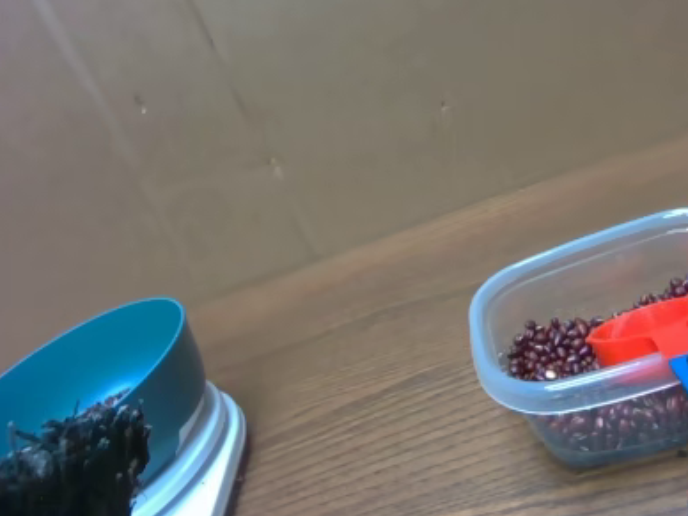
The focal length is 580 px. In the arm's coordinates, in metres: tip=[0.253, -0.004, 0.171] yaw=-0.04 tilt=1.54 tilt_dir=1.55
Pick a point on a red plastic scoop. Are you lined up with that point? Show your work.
Red plastic scoop: at (665, 328)
Spot straight below the gripper: below the image
Offset right in the image ≈ 0.072 m
Offset up in the image ≈ 0.149 m
Image right, in the arm's axes = (cos(yaw), sin(yaw)) = (cos(-0.04), sin(-0.04)) = (0.999, -0.040)
Image up, in the arm's axes = (-sin(yaw), cos(yaw)) = (0.040, 0.999)
Move = offset right × image right + offset up × image up = 0.072 × (0.999, -0.040) + 0.149 × (0.040, 0.999) = (0.078, 0.146) m
Goal = tip + move = (0.253, -0.004) + (0.078, 0.146) = (0.331, 0.142) m
Length of the move = √(0.078² + 0.146²) = 0.166 m
Lined up (within 0.02 m)? 0.166 ≥ 0.02, so no
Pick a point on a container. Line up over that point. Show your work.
Container: at (610, 415)
Spot straight below the gripper: below the image
Offset right in the image ≈ 0.036 m
Offset up in the image ≈ 0.124 m
Image right, in the arm's axes = (cos(yaw), sin(yaw)) = (cos(-0.04), sin(-0.04)) = (0.999, -0.040)
Image up, in the arm's axes = (-sin(yaw), cos(yaw)) = (0.040, 0.999)
Move = offset right × image right + offset up × image up = 0.036 × (0.999, -0.040) + 0.124 × (0.040, 0.999) = (0.041, 0.122) m
Goal = tip + move = (0.253, -0.004) + (0.041, 0.122) = (0.294, 0.118) m
Length of the move = √(0.041² + 0.122²) = 0.129 m
Lined up before the move (within 0.02 m)? 0.129 ≥ 0.02, so no
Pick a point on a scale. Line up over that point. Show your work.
Scale: at (179, 506)
Spot straight below the gripper: below the image
Offset right in the image ≈ -0.218 m
Offset up in the image ≈ 0.158 m
Image right, in the arm's axes = (cos(yaw), sin(yaw)) = (cos(-0.04), sin(-0.04)) = (0.999, -0.040)
Image up, in the arm's axes = (-sin(yaw), cos(yaw)) = (0.040, 0.999)
Move = offset right × image right + offset up × image up = -0.218 × (0.999, -0.040) + 0.158 × (0.040, 0.999) = (-0.211, 0.167) m
Goal = tip + move = (0.253, -0.004) + (-0.211, 0.167) = (0.042, 0.163) m
Length of the move = √((-0.211)² + 0.167²) = 0.269 m
Lined up before the move (within 0.02 m)? 0.269 ≥ 0.02, so no
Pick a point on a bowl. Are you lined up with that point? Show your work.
Bowl: at (130, 351)
Spot straight below the gripper: below the image
Offset right in the image ≈ -0.289 m
Offset up in the image ≈ 0.280 m
Image right, in the arm's axes = (cos(yaw), sin(yaw)) = (cos(-0.04), sin(-0.04)) = (0.999, -0.040)
Image up, in the arm's axes = (-sin(yaw), cos(yaw)) = (0.040, 0.999)
Move = offset right × image right + offset up × image up = -0.289 × (0.999, -0.040) + 0.280 × (0.040, 0.999) = (-0.278, 0.291) m
Goal = tip + move = (0.253, -0.004) + (-0.278, 0.291) = (-0.025, 0.287) m
Length of the move = √((-0.278)² + 0.291²) = 0.402 m
Lined up (within 0.02 m)? 0.402 ≥ 0.02, so no
